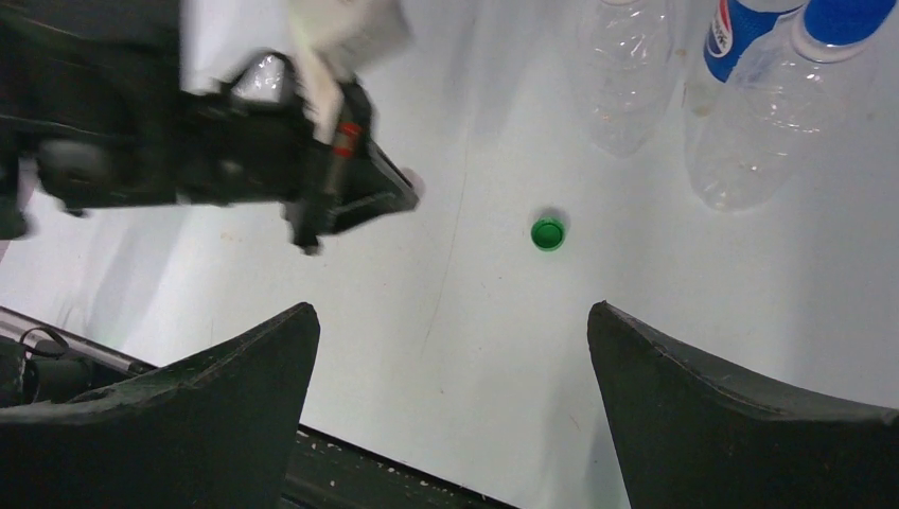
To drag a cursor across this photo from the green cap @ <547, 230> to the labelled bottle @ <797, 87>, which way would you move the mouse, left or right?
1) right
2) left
1
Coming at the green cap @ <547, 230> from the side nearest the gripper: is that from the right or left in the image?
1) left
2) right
1
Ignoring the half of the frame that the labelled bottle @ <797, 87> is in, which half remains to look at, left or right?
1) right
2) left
2
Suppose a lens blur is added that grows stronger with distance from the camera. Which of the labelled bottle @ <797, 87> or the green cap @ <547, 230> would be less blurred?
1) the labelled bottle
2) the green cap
1
